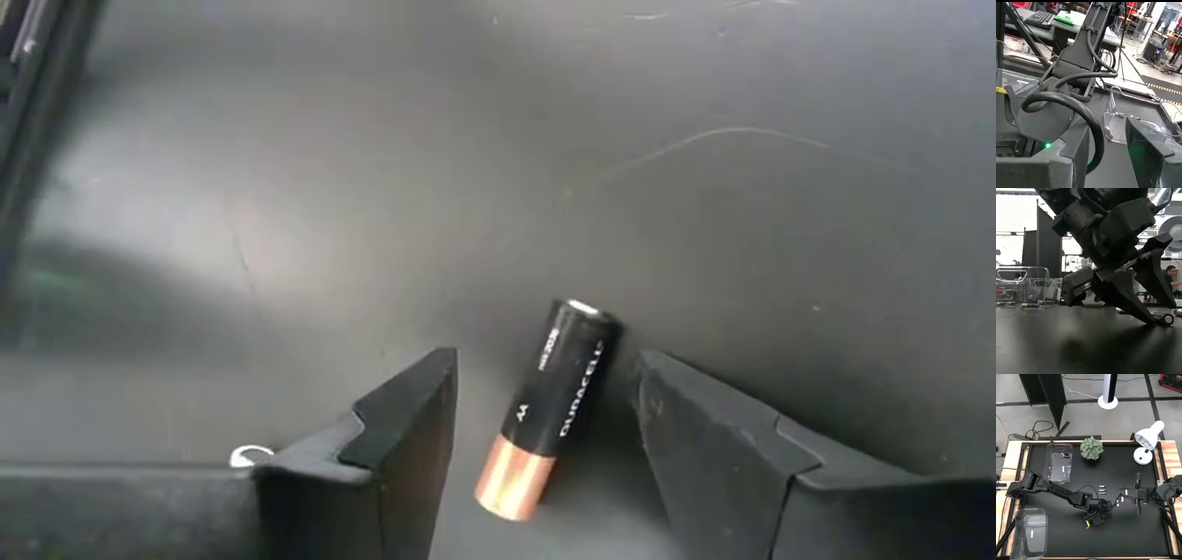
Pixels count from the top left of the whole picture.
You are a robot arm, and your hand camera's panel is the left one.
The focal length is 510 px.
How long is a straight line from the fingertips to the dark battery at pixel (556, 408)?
0.8cm
